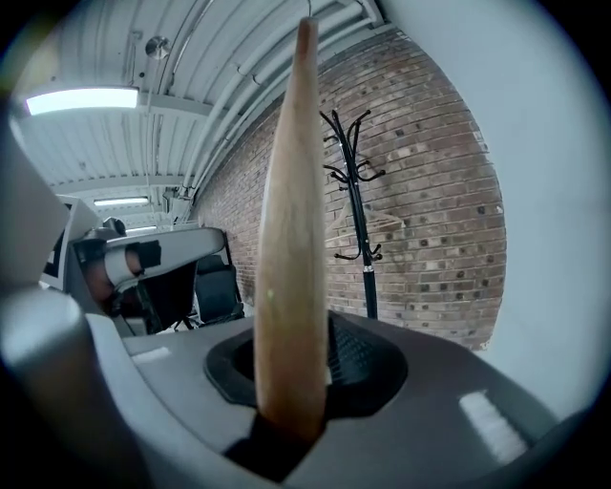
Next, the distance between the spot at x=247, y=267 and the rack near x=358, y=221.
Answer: Approximately 146 cm.
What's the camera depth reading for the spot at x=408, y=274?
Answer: Approximately 65 cm.
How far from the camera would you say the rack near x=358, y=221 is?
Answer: Approximately 56 cm.
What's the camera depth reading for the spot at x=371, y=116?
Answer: Approximately 60 cm.
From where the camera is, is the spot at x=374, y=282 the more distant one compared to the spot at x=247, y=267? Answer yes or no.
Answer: No.
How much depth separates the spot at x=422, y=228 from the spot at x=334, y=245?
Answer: Approximately 31 cm.
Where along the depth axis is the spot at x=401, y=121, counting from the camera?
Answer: Approximately 52 cm.
